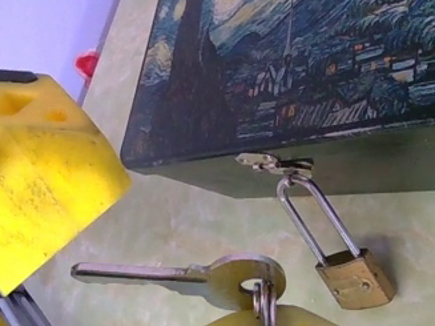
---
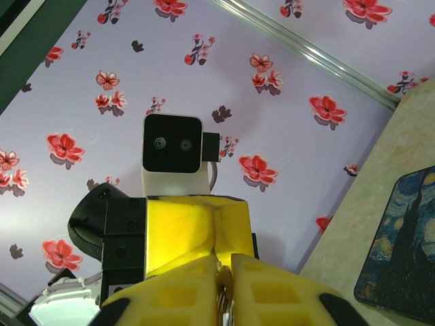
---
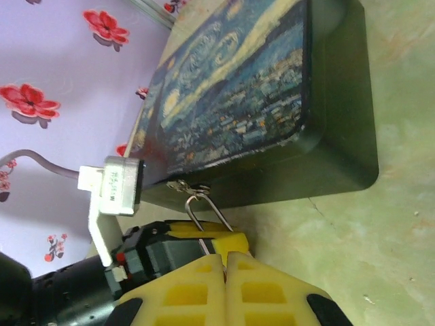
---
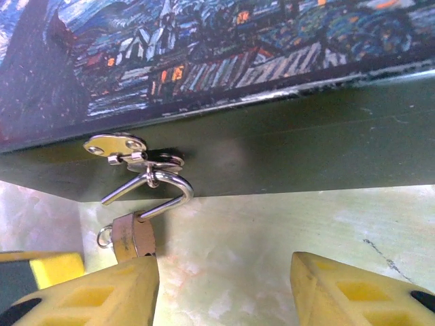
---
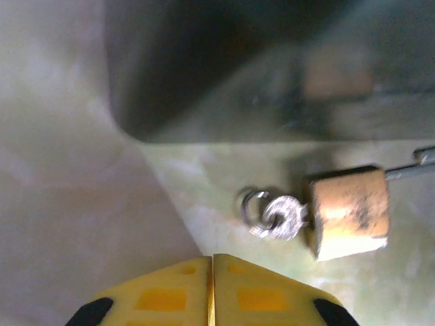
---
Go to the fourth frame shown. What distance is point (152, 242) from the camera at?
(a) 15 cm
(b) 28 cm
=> (a) 15 cm
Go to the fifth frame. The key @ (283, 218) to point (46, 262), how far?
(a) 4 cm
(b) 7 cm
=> (b) 7 cm
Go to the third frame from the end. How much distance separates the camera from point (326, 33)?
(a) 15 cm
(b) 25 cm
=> (a) 15 cm
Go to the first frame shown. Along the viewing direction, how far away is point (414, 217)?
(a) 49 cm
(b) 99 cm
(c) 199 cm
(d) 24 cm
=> (d) 24 cm
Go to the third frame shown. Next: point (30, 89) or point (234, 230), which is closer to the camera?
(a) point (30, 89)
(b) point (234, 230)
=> (b) point (234, 230)
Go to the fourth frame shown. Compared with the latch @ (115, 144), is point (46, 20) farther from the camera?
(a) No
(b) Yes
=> (b) Yes
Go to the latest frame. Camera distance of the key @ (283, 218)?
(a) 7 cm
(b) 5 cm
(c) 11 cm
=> (c) 11 cm
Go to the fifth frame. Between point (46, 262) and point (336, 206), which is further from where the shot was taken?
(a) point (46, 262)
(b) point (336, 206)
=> (b) point (336, 206)
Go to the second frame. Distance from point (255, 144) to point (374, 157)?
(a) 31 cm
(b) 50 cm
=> (a) 31 cm
